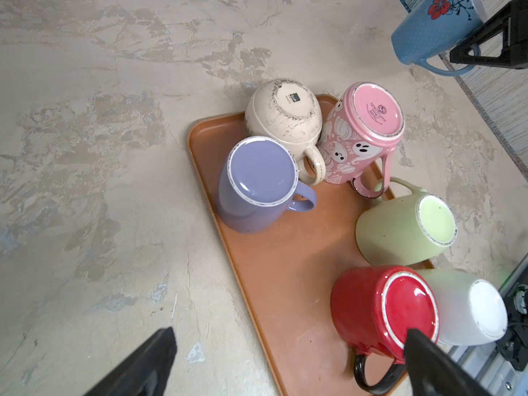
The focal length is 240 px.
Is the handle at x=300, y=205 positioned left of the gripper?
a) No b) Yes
a
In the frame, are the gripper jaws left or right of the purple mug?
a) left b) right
b
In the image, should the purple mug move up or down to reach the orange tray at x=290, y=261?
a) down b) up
a
